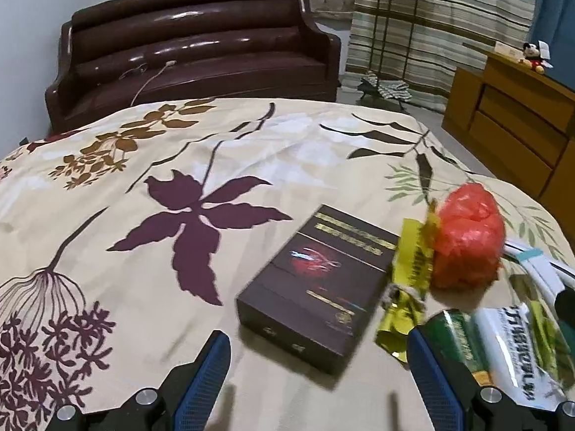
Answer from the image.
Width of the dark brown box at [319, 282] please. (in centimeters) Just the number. 5.8
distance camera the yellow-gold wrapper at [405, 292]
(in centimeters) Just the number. 15.4
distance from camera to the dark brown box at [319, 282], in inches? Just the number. 5.8
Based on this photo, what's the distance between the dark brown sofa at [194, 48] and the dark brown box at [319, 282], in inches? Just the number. 86.8
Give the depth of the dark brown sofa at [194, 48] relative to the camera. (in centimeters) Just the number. 159.4
